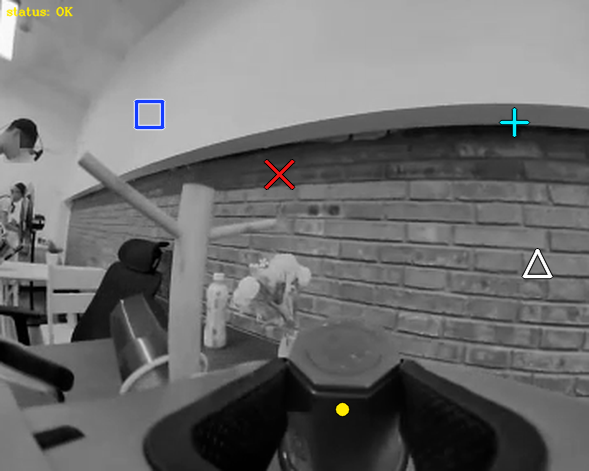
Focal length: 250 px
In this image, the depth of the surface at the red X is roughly 890 millimeters.
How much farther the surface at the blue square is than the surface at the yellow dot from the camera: 1341 millimeters.
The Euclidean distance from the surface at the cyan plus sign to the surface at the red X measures 744 millimeters.
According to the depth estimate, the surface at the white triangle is 409 millimeters from the camera.
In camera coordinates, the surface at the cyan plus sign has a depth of 425 millimeters.
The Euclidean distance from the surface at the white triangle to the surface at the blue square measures 1979 millimeters.
